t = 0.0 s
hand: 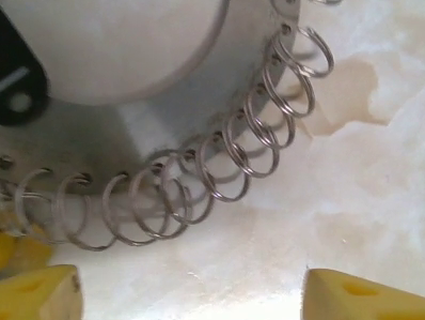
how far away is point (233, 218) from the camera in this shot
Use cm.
Approximately 14.7cm.
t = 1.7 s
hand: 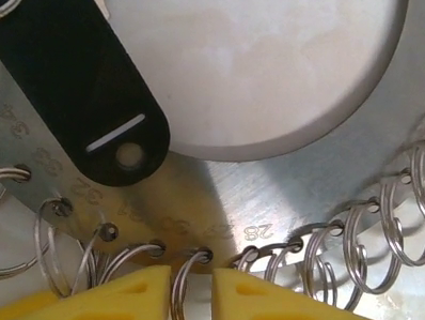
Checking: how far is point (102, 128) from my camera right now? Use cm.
Approximately 8.7cm.
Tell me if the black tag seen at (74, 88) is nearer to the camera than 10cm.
Yes.
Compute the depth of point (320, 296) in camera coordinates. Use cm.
Approximately 11.4cm.
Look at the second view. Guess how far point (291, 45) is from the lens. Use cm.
Approximately 10.2cm.
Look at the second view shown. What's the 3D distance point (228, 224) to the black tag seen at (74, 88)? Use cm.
Approximately 4.9cm.
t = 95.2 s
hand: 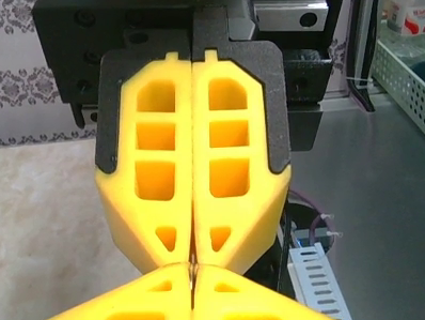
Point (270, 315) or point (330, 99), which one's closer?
Point (270, 315).
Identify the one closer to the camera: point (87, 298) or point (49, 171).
Point (87, 298).
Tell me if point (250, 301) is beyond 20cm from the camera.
No.
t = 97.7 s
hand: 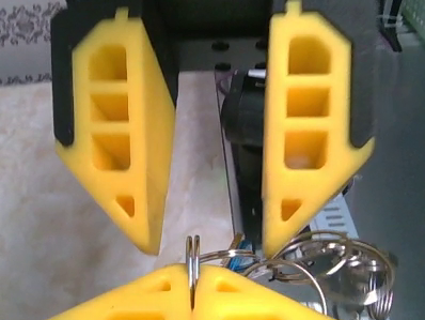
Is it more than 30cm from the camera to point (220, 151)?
Yes.
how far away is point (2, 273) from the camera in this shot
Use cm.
Approximately 44.5cm.
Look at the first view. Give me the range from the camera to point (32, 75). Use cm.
Approximately 11.4cm.
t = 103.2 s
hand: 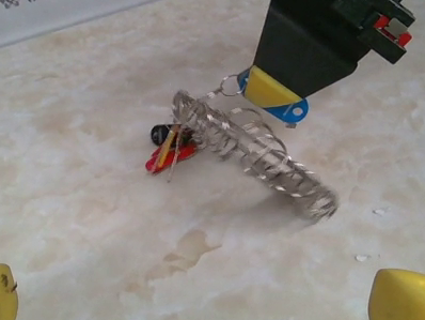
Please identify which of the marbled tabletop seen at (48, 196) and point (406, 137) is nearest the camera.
The marbled tabletop seen at (48, 196).
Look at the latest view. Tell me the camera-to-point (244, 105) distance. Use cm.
Approximately 46.1cm.
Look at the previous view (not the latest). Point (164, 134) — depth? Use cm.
Approximately 13.5cm.
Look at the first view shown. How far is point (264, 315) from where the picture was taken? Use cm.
Approximately 15.4cm.
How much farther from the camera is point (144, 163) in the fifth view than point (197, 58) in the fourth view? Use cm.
23.9cm.
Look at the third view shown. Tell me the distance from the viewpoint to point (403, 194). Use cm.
Approximately 56.6cm.
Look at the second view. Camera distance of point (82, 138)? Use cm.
Approximately 8.7cm.
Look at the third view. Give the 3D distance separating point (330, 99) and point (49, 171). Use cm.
Approximately 49.1cm.
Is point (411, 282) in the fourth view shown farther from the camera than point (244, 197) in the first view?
Yes.
